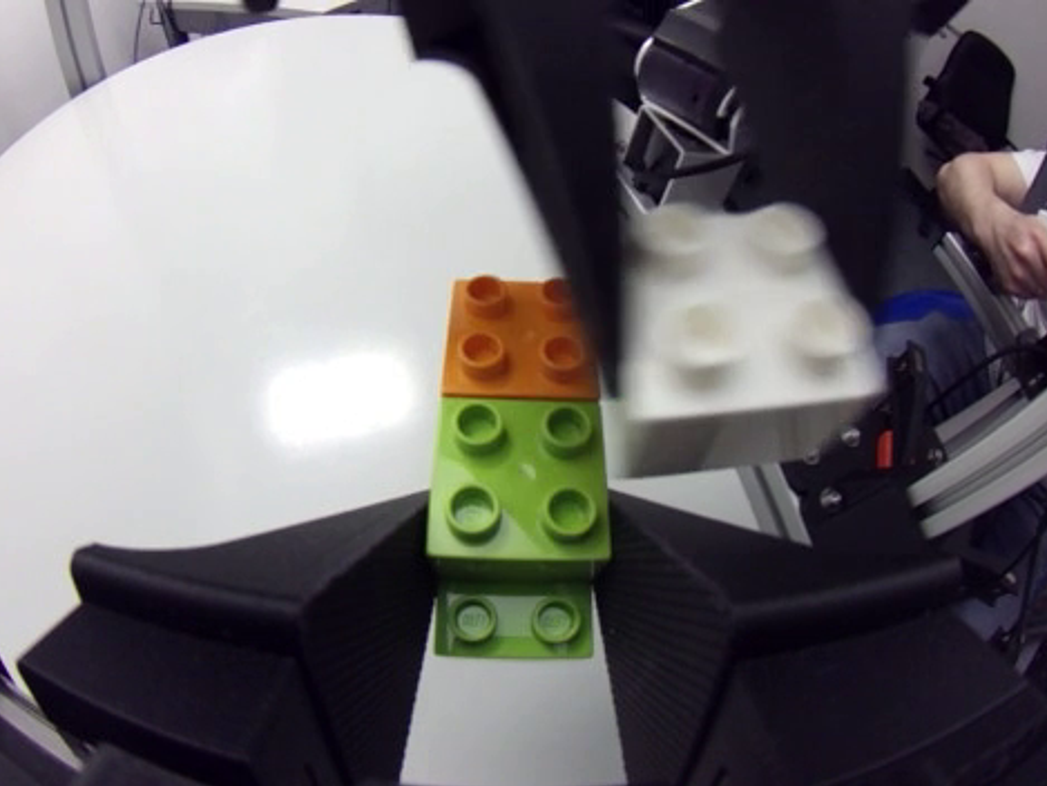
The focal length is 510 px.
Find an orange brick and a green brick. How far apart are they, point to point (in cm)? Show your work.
Orange brick: pixel (519, 353), depth ≈ 11.1 cm
Green brick: pixel (519, 521), depth ≈ 9.4 cm
Offset across the image ≈ 3.2 cm
Depth offset = 11.1 - 9.4 = 1.7 cm
Total distance = √(offset across the image² + depth offset²) = √(3.2² + 1.7²) = 3.6 cm
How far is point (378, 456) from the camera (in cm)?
26.7
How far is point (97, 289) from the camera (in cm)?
30.0
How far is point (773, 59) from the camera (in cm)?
6.4
